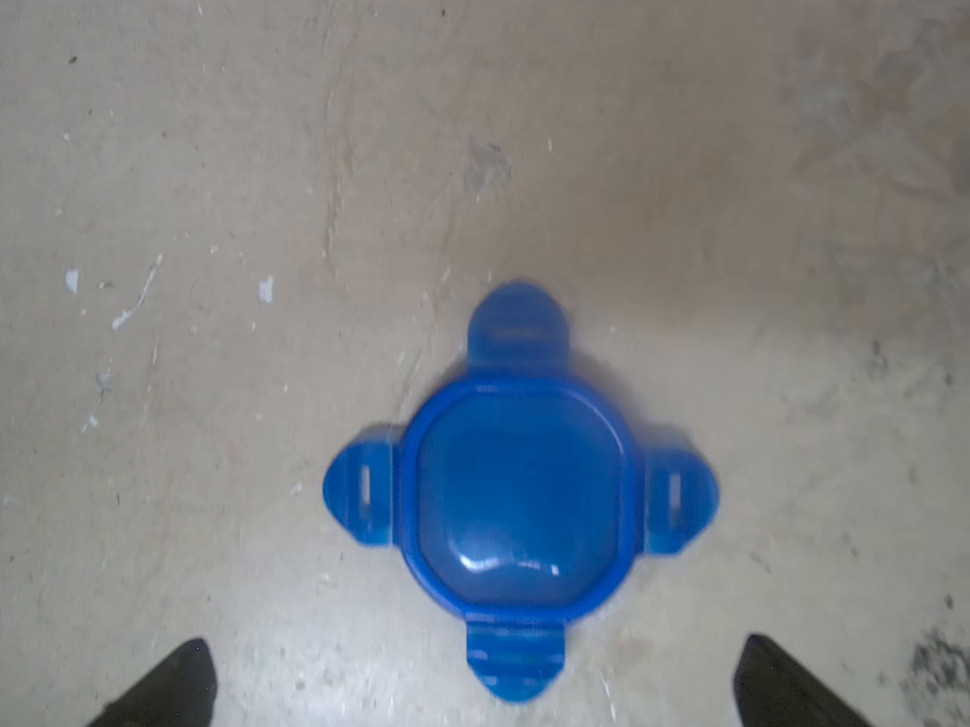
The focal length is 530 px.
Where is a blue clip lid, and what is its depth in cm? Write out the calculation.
Location: (518, 496)
Edges: (430, 397), (612, 591)
Span in the image = √((612 - 430)² + (591 - 397)²) = 266 px
Physical span ≈ 8.5 cm
Distance from the camera = focal length · physical span / span in the image = 530 · 8.5 / 266 = 16.9 cm
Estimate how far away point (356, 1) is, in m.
0.175
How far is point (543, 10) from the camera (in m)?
0.172
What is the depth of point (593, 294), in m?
0.176
